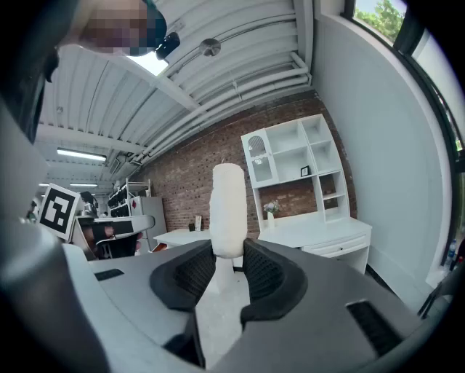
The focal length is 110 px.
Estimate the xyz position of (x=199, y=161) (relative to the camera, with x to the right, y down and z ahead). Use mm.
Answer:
(-571, -410, 1889)

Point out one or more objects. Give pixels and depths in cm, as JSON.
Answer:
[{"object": "small white cylinder", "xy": [228, 210], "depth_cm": 10.1}]

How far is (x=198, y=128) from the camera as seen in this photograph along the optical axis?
1763mm

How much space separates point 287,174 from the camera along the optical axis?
50.13 inches

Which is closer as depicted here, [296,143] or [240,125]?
[296,143]

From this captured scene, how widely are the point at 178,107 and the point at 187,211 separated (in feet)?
6.257

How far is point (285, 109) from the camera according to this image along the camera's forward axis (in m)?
1.341

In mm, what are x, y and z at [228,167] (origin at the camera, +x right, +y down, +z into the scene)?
(-3, -17, 109)

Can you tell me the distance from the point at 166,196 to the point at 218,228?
258.5 cm

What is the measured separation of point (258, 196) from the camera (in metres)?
1.416

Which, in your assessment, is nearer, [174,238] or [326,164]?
[326,164]

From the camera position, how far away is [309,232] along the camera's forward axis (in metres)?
0.838

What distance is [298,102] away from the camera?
1.261m

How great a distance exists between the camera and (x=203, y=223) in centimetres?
181.1

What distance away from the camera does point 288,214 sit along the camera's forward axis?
4.288 ft

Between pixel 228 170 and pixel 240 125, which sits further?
pixel 240 125

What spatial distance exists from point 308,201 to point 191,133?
2.256 meters

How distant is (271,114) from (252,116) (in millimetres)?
291
